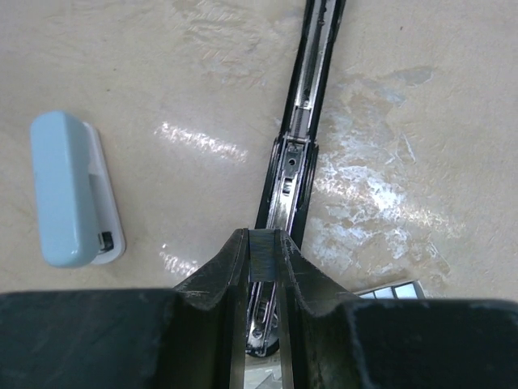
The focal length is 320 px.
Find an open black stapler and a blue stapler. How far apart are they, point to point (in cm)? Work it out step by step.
Open black stapler: pixel (300, 121), depth ≈ 20.9 cm
Blue stapler: pixel (69, 190), depth ≈ 19.3 cm
Difference across the image ≈ 15.0 cm
Depth difference = 20.9 - 19.3 = 1.6 cm
Straight-line distance = √(difference across the image² + depth difference²) = √(15.0² + 1.6²) = 15.1 cm
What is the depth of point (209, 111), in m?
0.235
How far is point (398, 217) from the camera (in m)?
0.219
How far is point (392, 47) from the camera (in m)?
0.227
